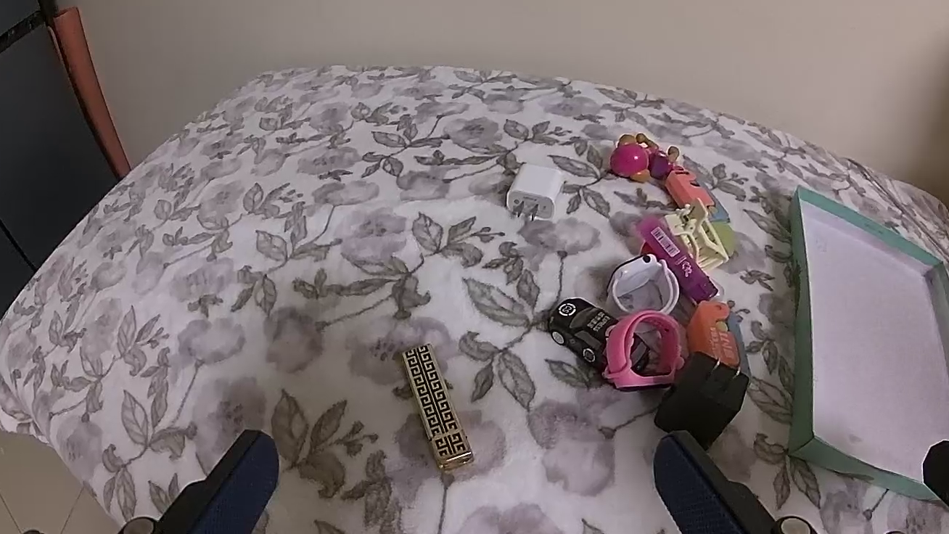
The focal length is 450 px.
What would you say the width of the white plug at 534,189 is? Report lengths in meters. 0.043 meters.
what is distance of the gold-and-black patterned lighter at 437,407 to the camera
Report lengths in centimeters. 25.9 centimeters.
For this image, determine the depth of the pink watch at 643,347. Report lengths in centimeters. 27.1 centimeters.
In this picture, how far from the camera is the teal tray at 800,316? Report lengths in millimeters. 278 millimeters.
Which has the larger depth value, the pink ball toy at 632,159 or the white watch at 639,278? The pink ball toy.
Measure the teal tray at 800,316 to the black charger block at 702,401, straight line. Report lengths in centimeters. 15.3 centimeters.
